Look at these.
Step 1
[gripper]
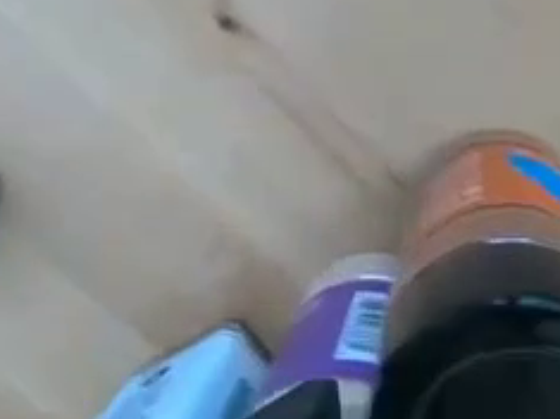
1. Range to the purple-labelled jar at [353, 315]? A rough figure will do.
roughly 18 cm
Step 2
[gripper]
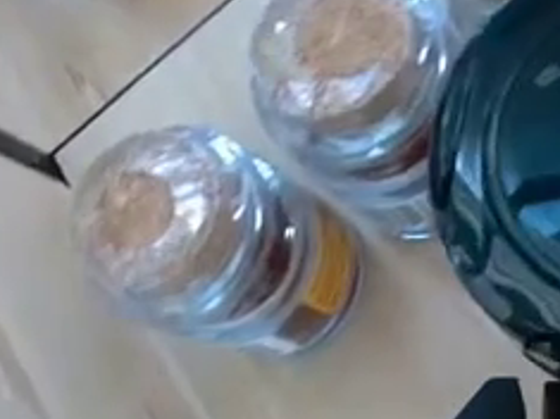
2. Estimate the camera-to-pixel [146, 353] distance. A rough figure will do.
roughly 26 cm
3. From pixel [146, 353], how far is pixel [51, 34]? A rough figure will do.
roughly 13 cm
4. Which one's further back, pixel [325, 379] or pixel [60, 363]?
pixel [60, 363]
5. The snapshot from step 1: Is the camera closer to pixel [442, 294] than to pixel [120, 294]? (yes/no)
yes
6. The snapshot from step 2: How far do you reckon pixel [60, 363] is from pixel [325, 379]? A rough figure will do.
roughly 13 cm
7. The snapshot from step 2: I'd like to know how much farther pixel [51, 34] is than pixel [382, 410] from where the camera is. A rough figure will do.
roughly 15 cm
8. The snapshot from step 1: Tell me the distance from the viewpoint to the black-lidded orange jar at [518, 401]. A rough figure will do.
roughly 10 cm
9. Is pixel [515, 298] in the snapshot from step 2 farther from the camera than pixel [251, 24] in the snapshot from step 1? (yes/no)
no
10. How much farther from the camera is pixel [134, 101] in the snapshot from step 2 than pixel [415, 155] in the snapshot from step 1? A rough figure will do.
3 cm
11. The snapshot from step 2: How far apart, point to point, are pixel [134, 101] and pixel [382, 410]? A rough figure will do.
roughly 11 cm
